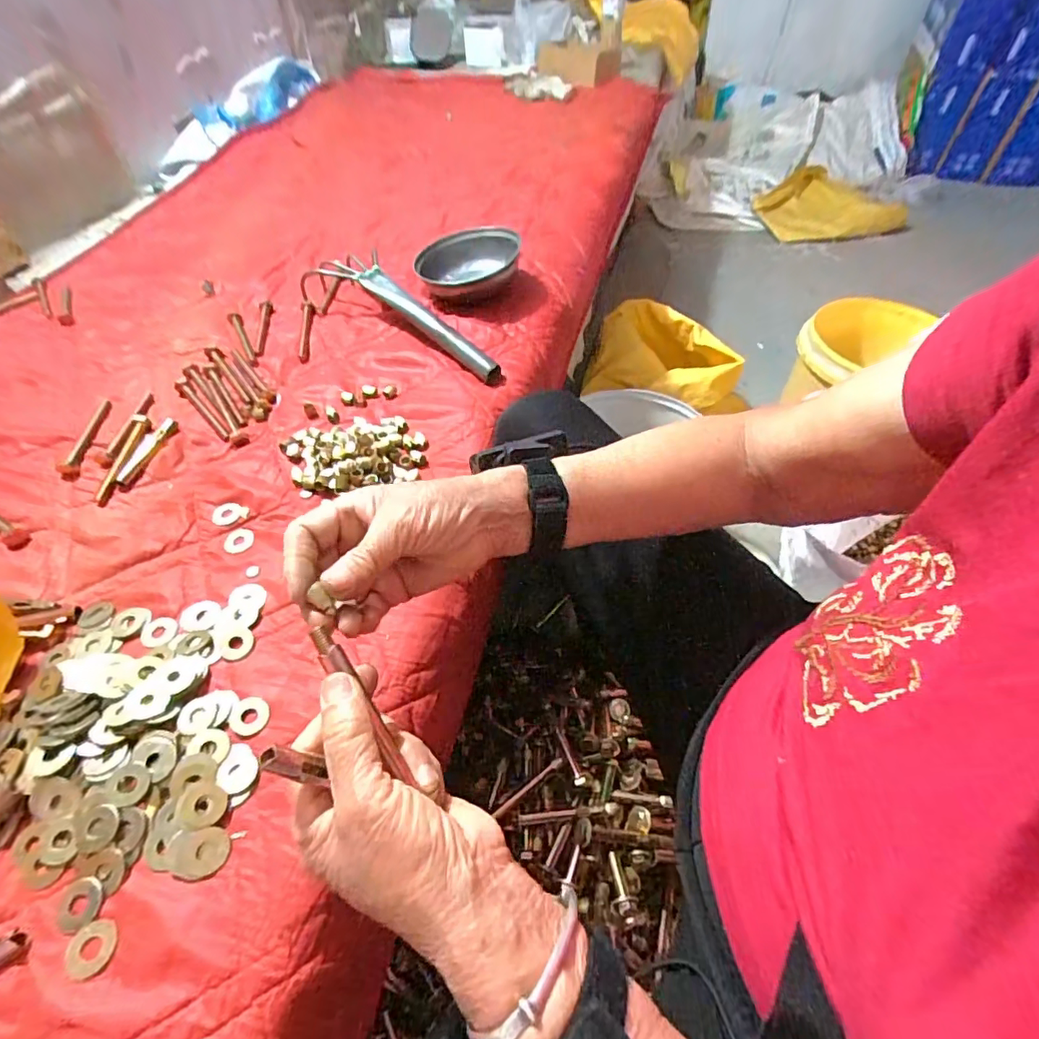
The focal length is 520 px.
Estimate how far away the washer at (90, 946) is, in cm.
27.8
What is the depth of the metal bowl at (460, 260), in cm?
66.8
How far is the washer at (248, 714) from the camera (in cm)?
35.4
